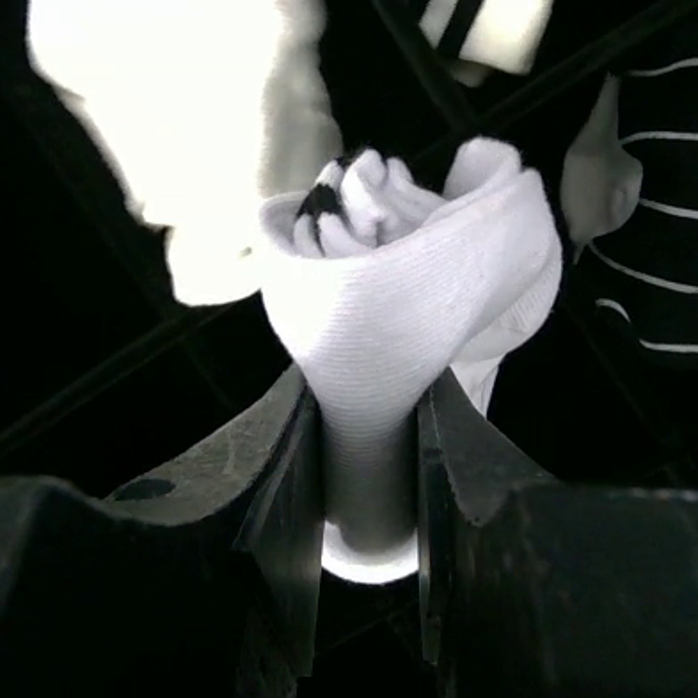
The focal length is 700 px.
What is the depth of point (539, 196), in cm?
13.3
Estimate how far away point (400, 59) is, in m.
0.162
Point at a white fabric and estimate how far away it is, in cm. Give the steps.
Location: (178, 16)
Endpoints: (60, 91), (317, 57)
Size in pixels = sqrt((317 - 60)**2 + (91 - 57)**2) = 259 px
True size ~ 5.7 cm
Distance = focal length * true size / size in pixels = 700 * 5.7 / 259 = 15.4 cm
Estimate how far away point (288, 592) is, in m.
0.084
